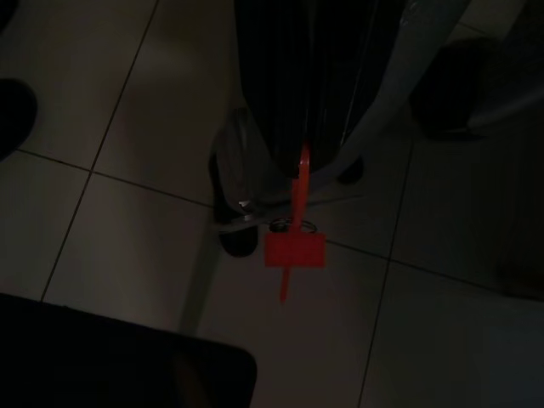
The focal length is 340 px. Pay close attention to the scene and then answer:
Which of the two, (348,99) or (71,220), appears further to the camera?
(71,220)

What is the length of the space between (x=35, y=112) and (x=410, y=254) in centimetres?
80.0

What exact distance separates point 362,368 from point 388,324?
104 mm

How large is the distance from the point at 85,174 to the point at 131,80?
0.206 metres

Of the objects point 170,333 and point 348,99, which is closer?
point 348,99

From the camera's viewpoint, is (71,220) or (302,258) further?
(71,220)

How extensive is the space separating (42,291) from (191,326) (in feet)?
0.881

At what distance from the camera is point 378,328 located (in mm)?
697

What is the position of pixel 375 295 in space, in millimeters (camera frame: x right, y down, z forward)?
(214, 176, 701)

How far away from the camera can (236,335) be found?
0.643 metres

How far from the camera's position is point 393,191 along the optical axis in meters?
0.730

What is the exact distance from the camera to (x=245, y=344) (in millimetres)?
644

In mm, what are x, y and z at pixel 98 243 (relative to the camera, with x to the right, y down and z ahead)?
(-319, 59, 615)

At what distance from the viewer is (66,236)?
23.93 inches

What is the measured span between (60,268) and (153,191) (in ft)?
0.692

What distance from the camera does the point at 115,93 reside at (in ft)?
2.140

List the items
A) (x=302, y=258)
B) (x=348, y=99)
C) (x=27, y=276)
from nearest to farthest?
(x=348, y=99) < (x=302, y=258) < (x=27, y=276)

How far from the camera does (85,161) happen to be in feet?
2.061

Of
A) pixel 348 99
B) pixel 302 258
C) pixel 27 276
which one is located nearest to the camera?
pixel 348 99

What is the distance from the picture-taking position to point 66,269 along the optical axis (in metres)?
0.602

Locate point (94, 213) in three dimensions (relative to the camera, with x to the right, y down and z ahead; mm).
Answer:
(-328, 5, 620)

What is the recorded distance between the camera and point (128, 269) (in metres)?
0.619

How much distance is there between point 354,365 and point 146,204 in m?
0.521
